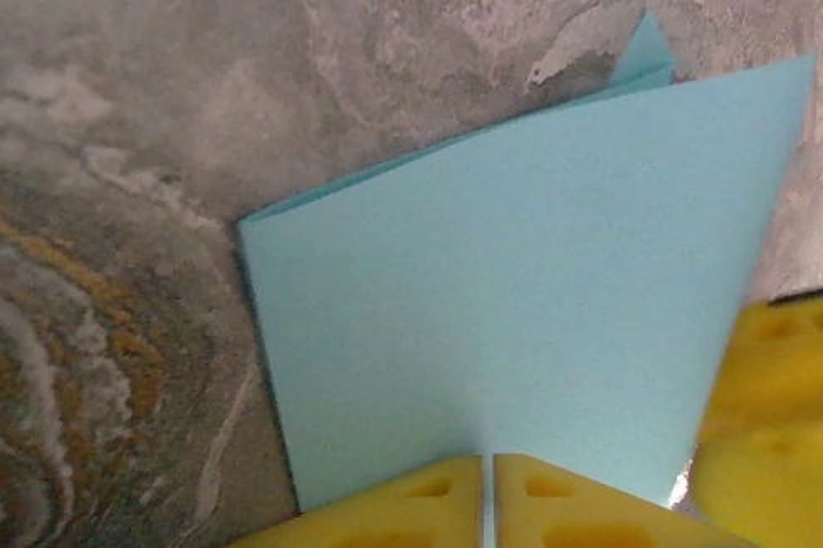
Please say distance from gripper finger tip until the light-blue paper sheet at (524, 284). Round it.
Answer:
3cm
